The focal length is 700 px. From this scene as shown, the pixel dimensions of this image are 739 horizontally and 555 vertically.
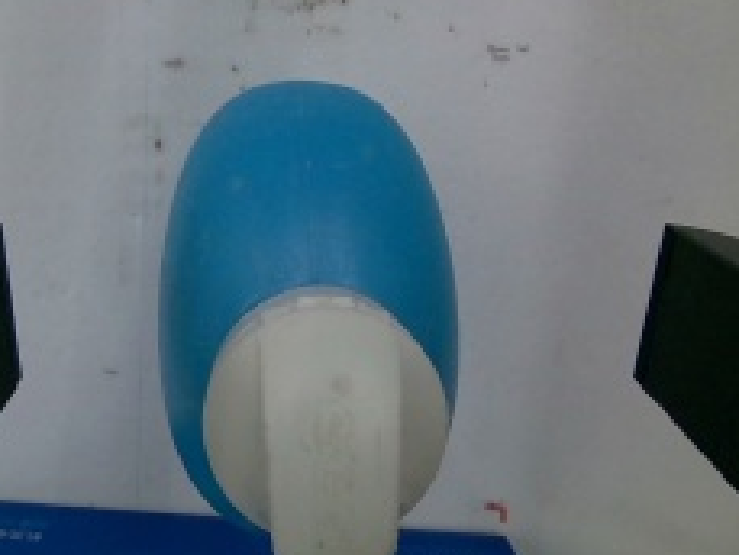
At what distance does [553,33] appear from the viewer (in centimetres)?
27.9

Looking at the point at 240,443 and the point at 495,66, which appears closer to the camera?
the point at 240,443

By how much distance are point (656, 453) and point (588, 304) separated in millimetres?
71

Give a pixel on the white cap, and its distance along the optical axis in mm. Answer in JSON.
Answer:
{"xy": [327, 424], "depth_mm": 85}

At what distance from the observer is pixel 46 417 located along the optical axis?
0.895 feet

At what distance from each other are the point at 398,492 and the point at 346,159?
5.2cm

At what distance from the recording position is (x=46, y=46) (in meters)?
0.248

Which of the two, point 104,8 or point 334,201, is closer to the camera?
point 334,201

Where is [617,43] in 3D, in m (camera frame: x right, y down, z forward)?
(0.095, -0.091, 0.284)

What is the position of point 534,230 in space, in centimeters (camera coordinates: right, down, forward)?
(6.4, -1.9, 29.1)

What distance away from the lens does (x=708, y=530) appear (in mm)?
326

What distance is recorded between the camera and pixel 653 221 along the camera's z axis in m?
0.299

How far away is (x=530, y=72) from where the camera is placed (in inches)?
11.03

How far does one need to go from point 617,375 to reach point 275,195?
0.775 feet

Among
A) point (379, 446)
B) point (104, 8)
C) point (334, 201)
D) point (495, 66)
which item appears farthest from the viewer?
point (495, 66)

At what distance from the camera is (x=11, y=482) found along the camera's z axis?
0.275 m

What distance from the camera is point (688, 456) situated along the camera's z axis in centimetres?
31.9

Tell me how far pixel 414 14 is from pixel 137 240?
13.9 cm
